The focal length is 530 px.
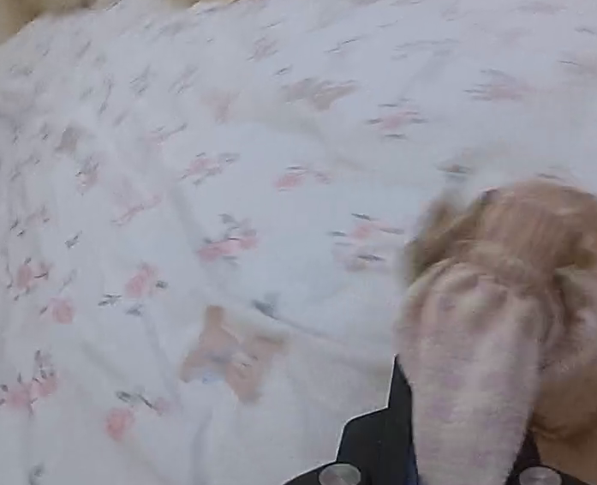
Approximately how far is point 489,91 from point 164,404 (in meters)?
0.342

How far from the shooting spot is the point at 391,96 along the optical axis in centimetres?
43.0

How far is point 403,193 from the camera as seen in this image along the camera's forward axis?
358mm

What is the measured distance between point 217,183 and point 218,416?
20.3 centimetres

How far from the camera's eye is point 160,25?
73.4 centimetres

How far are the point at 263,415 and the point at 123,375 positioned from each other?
0.097 metres

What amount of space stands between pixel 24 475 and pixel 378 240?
0.901ft

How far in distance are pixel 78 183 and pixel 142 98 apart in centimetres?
14.1

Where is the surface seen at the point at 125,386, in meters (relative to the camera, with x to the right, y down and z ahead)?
(-0.109, 0.085, 0.302)

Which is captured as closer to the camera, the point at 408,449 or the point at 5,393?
the point at 408,449

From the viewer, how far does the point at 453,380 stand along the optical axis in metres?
0.088

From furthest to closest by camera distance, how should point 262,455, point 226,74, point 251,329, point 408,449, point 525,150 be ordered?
1. point 226,74
2. point 525,150
3. point 251,329
4. point 262,455
5. point 408,449

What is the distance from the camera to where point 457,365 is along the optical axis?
8.9cm

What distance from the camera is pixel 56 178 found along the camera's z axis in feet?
1.692

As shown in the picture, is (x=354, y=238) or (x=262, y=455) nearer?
(x=262, y=455)

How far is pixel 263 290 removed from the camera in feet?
1.080

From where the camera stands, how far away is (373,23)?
1.806 ft

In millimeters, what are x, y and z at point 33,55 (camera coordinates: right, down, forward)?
(-517, -336, 858)

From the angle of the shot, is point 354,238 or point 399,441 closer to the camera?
point 399,441

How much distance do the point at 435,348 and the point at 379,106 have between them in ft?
1.177

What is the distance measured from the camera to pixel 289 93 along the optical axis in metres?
0.483

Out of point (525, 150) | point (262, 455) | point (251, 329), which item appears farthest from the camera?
point (525, 150)

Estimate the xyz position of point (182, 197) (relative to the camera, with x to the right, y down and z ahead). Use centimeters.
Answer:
(-9.6, -3.6, 42.4)
